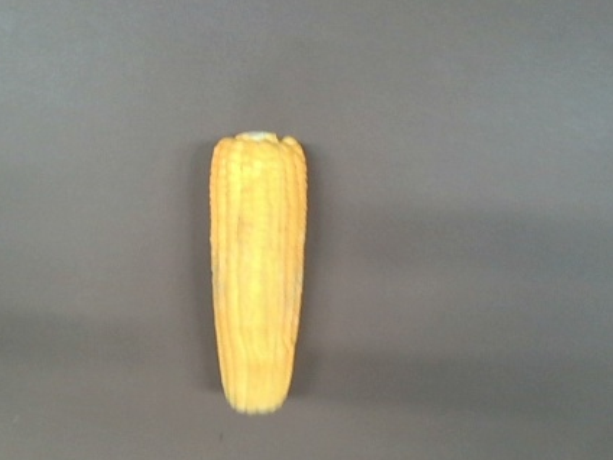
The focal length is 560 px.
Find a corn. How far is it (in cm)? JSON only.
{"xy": [258, 184], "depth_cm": 27.6}
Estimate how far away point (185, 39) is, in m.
0.299
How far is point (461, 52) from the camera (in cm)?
30.0
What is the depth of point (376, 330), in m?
0.345
